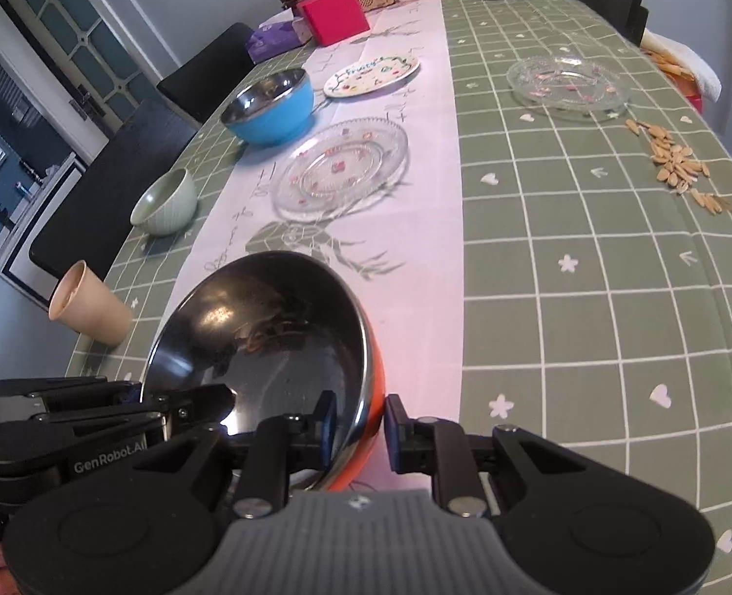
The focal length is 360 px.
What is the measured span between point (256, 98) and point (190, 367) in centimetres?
40.4

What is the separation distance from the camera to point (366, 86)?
1.454 ft

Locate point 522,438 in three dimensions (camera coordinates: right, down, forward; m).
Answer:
(0.039, 0.035, 0.081)

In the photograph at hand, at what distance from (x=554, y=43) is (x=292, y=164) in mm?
426

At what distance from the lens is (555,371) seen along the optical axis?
0.603 ft

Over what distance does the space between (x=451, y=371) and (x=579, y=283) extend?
101 millimetres

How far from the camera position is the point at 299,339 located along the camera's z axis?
0.608 ft

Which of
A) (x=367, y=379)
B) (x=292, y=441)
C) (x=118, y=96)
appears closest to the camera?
(x=292, y=441)

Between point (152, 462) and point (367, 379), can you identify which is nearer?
point (152, 462)

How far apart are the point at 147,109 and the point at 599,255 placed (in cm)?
76.4

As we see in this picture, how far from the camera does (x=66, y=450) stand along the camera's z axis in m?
0.085

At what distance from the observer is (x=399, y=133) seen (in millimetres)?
355

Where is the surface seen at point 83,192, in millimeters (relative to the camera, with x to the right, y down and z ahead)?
(-470, -183, 458)

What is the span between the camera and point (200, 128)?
68.1cm

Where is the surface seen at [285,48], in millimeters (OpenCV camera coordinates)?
(-195, -618, 735)

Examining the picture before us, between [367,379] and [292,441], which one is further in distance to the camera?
[367,379]

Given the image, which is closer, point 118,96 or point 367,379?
point 367,379

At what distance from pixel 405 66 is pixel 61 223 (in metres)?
0.563

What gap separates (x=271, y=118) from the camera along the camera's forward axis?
0.383 metres

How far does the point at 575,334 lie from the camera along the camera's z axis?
0.190m

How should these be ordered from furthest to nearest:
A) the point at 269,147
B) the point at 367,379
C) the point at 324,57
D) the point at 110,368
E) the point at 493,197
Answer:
the point at 324,57
the point at 269,147
the point at 110,368
the point at 493,197
the point at 367,379

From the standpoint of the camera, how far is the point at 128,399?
0.171m

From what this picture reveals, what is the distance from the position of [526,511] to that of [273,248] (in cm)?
30.1
